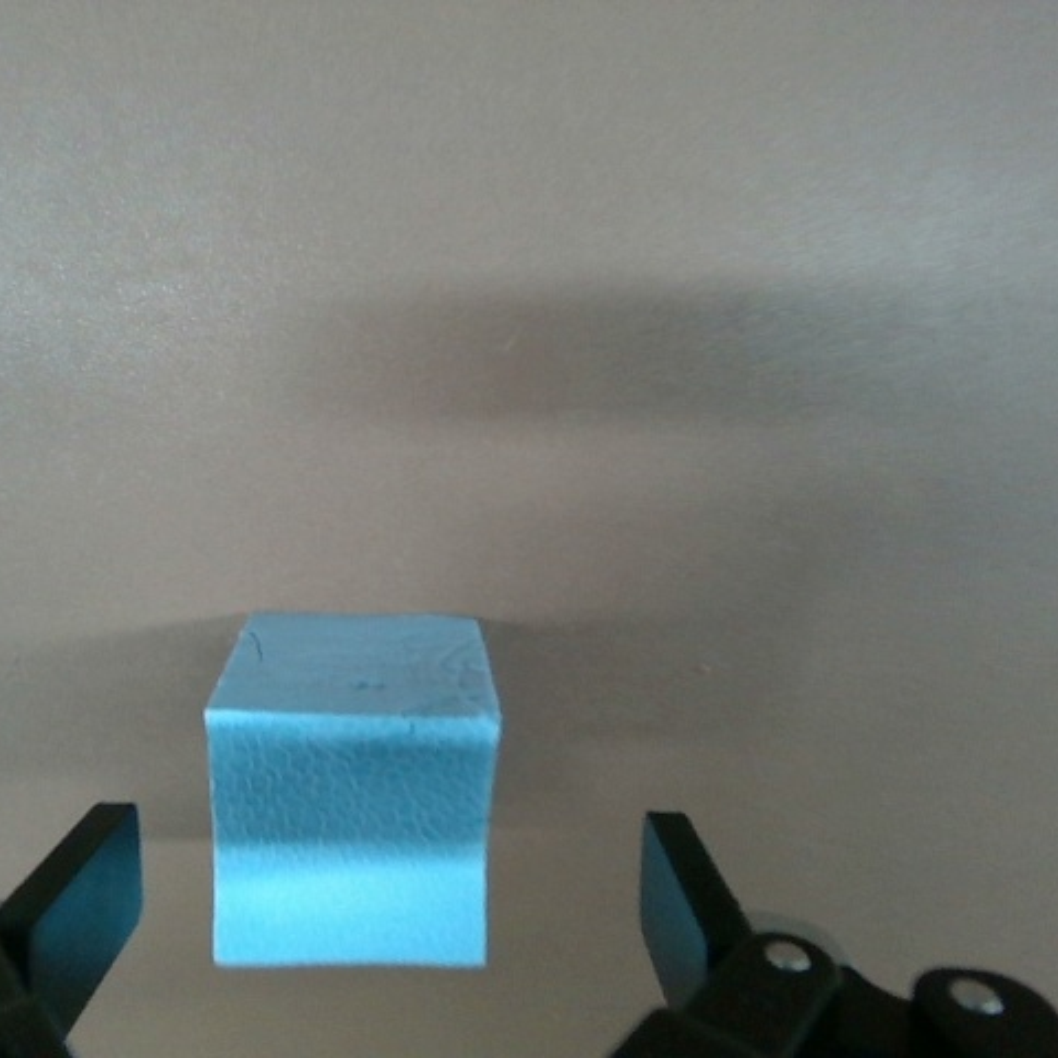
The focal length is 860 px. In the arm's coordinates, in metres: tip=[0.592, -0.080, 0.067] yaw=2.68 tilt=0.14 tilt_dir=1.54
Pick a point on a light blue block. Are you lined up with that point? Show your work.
Light blue block: pixel (353, 818)
Going straight down, the gripper lands at: (392, 837)
Gap right in the picture ≈ -0.008 m
Gap up in the picture ≈ 0.005 m
Picture right, in the arm's axes = (cos(yaw), sin(yaw)) = (cos(2.68), sin(2.68)) = (-0.895, 0.445)
Picture up, in the arm's axes = (-sin(yaw), cos(yaw)) = (-0.445, -0.895)
Move = gap right * picture right + gap up * picture up = -0.008 * (-0.895, 0.445) + 0.005 * (-0.445, -0.895) = (0.005, -0.008) m
New position = tip + move = (0.592, -0.080) + (0.005, -0.008) = (0.597, -0.088) m
Distance to move = sqrt(0.005^2 + (-0.008)^2) = 0.009 m
Lined up (within 0.02 m)? 0.009 < 0.02, so yes
